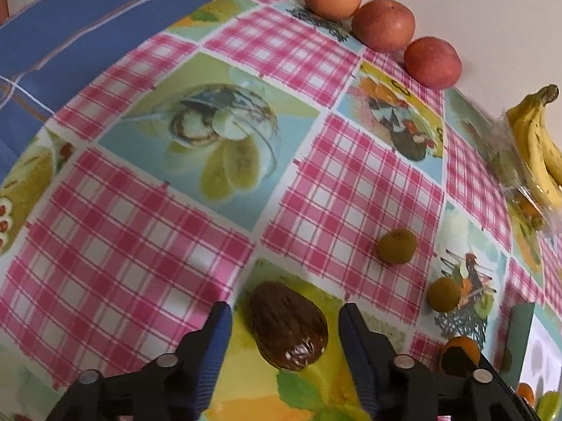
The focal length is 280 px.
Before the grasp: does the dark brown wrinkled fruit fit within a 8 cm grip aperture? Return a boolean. true
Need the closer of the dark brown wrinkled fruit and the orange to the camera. dark brown wrinkled fruit
